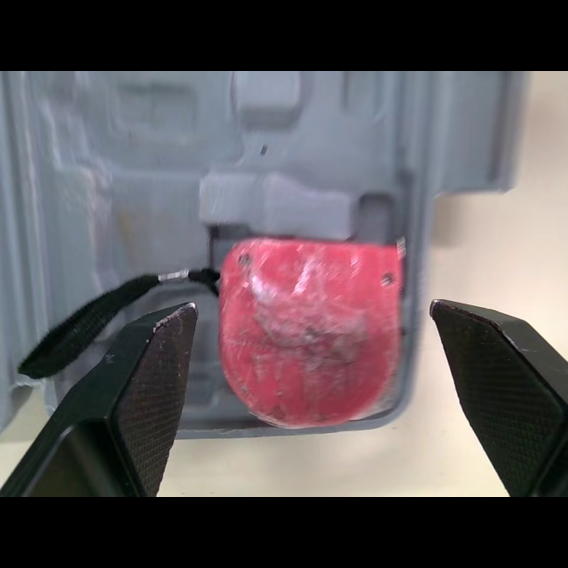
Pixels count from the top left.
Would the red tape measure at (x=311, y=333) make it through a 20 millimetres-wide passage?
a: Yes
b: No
b
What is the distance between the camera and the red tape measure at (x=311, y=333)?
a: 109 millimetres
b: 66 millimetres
a
